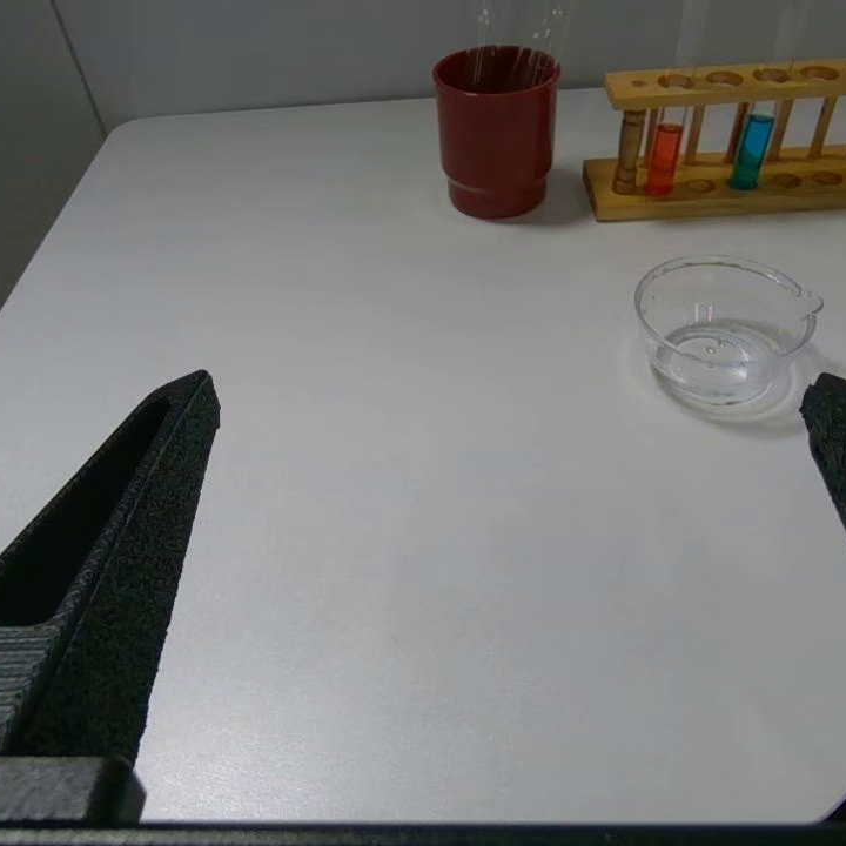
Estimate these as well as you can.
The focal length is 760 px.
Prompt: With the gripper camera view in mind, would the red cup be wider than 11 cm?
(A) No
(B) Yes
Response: A

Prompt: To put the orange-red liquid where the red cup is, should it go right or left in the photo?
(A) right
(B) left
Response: B

